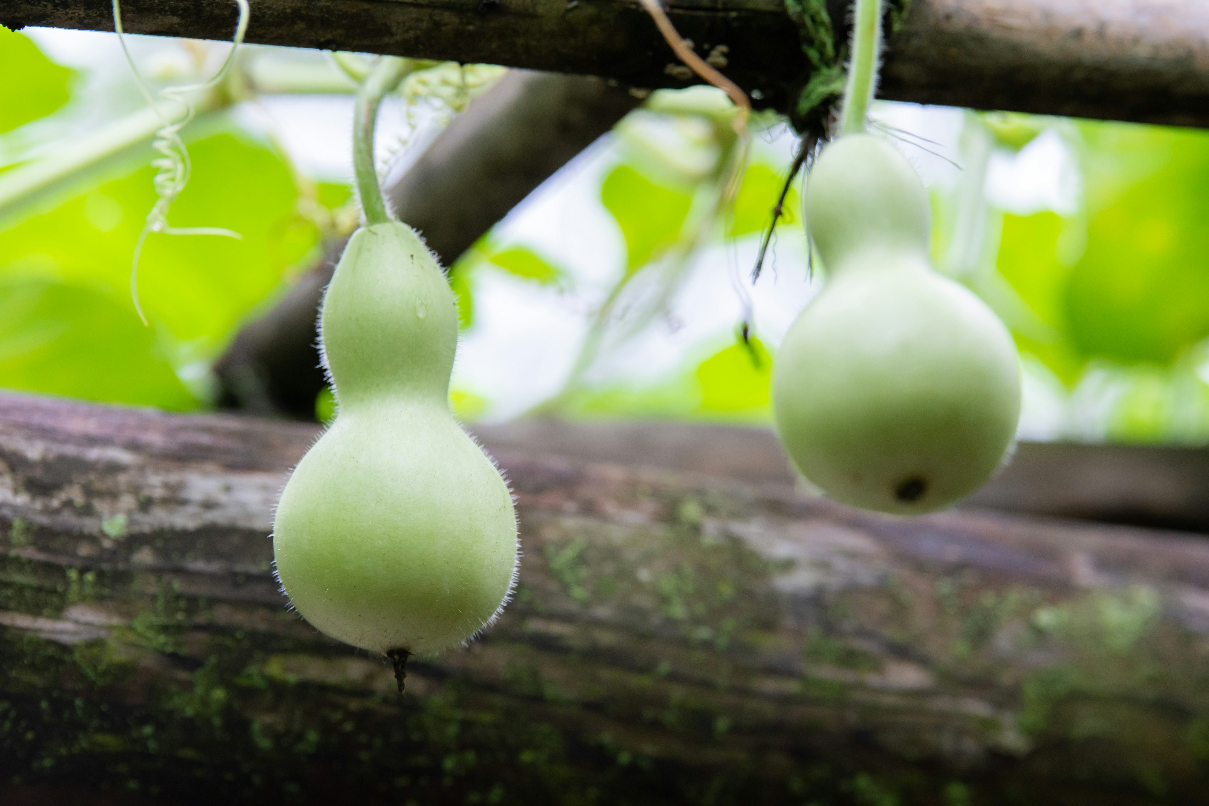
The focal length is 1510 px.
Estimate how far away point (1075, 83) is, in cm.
33.8
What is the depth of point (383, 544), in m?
0.27
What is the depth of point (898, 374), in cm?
25.8
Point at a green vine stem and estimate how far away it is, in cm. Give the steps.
Pixel: (365, 133)
Endpoints: (365, 224), (383, 56)
Apparent size = √((383 − 365)² + (224 − 56)²) = 169 px
Actual size ≈ 3.3 cm
Distance from the camera = focal length × actual size / apparent size = 1510 × 3.3 / 169 = 29.5 cm
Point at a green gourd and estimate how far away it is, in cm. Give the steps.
Pixel: (394, 467)
Endpoints: (375, 109), (399, 670)
Apparent size = √((399 − 375)² + (670 − 109)²) = 562 px
Actual size ≈ 10.2 cm
Distance from the camera = focal length × actual size / apparent size = 1510 × 10.2 / 562 = 27.4 cm
